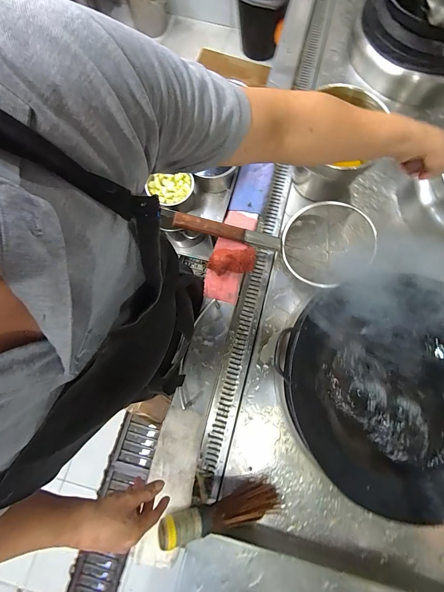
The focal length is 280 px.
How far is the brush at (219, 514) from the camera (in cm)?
59.7
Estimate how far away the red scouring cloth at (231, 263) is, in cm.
69.1
